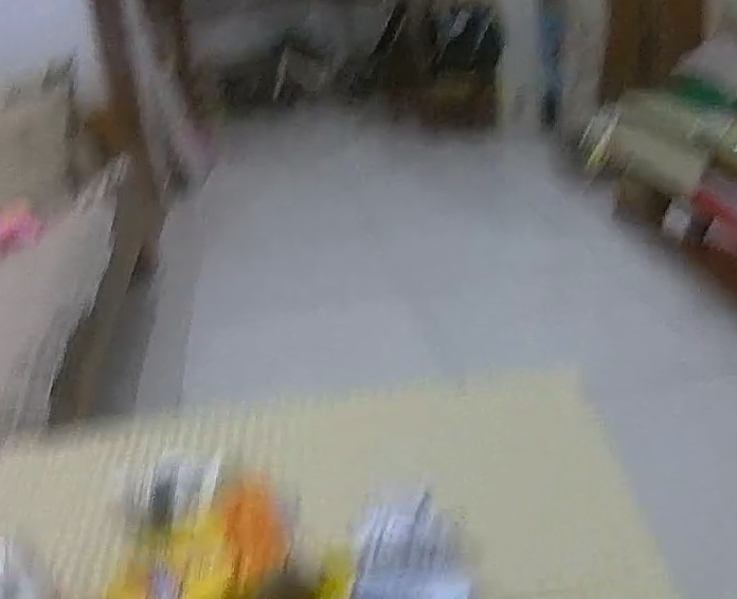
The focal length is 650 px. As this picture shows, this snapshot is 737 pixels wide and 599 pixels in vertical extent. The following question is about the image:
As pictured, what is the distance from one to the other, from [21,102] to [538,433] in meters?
1.65

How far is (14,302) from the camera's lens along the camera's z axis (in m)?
1.05

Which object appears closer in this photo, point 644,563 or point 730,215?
point 644,563

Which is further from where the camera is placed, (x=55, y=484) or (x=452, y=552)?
(x=55, y=484)

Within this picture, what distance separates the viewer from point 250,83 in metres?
4.45

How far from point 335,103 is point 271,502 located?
432.2cm

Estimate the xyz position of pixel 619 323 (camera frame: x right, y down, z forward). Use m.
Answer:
(0.594, 0.037, 1.482)

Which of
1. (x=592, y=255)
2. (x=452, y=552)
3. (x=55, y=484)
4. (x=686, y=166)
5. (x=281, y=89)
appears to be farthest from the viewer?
(x=281, y=89)

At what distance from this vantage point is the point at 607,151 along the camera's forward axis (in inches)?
89.12

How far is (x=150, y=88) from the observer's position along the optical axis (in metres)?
2.70

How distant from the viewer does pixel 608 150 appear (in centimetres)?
226.3

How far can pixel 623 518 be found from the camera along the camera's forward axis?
397 mm

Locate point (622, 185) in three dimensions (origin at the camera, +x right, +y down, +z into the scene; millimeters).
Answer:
(810, -407, 2019)

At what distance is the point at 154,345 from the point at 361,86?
10.244ft

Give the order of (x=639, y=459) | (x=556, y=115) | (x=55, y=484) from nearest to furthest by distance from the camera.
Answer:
(x=55, y=484) → (x=639, y=459) → (x=556, y=115)

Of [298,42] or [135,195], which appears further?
[298,42]

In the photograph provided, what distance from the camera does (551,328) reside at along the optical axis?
148.9cm

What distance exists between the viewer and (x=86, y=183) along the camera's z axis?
168.1 centimetres

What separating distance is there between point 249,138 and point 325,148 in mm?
756

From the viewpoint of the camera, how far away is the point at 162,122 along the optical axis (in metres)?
2.75

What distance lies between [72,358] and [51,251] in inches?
13.28

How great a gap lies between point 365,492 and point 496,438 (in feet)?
0.36

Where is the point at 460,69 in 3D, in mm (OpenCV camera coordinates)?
(415, -1134, 3012)
